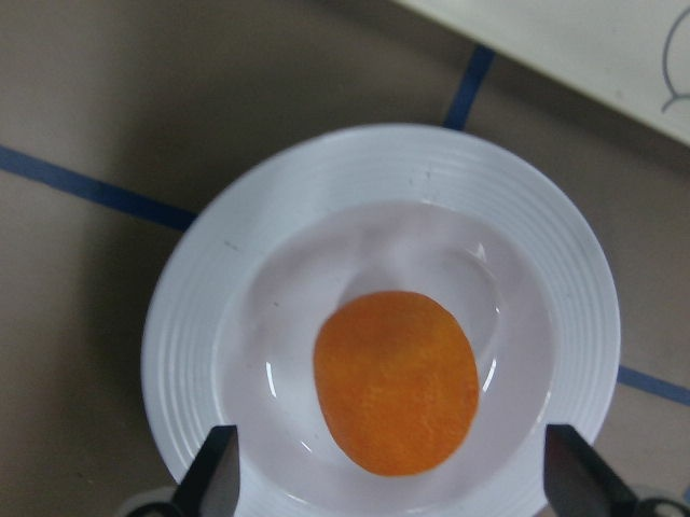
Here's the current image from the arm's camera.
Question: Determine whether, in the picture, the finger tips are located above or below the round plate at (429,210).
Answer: below

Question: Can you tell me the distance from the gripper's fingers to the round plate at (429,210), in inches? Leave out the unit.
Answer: 4

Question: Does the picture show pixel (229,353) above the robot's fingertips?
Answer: yes

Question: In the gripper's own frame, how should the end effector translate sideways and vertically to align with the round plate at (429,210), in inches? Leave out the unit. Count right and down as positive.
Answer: [1, -3]

